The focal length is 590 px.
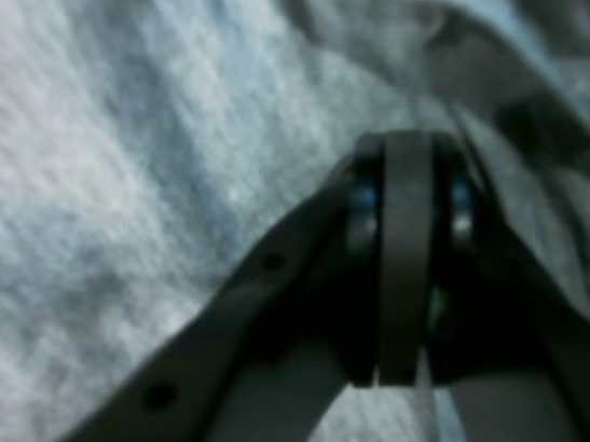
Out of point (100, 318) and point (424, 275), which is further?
point (100, 318)

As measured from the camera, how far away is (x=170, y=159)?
13.5 centimetres

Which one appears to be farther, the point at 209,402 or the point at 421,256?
the point at 421,256

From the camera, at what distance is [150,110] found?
0.439 feet

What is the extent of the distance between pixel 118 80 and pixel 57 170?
0.023 metres

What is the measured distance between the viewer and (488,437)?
86mm

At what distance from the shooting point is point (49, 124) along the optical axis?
13.4 cm

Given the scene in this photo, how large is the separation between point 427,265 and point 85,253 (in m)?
0.079

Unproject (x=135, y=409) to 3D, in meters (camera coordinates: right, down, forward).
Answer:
(-0.016, 0.020, 0.066)

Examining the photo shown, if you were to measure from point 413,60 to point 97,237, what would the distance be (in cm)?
7.7

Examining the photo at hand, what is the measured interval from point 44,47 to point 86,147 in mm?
22

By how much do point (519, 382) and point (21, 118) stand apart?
11.3 cm

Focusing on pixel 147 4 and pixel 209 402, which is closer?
pixel 209 402

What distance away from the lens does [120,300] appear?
0.141 metres

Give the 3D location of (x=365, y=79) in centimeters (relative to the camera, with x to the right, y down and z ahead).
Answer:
(1.5, -3.0, 12.5)

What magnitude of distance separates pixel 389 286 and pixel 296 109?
0.053 m

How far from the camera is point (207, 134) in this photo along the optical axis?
135 mm

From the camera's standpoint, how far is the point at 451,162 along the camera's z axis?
9.7cm

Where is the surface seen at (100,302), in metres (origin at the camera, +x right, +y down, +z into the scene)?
(-0.041, 0.018, 0.141)

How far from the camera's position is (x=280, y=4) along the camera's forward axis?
128mm

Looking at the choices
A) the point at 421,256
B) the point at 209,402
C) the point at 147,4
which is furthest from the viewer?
the point at 147,4

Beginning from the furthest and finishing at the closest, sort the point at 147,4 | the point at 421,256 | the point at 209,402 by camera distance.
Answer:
the point at 147,4, the point at 421,256, the point at 209,402

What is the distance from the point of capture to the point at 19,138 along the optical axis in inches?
5.32
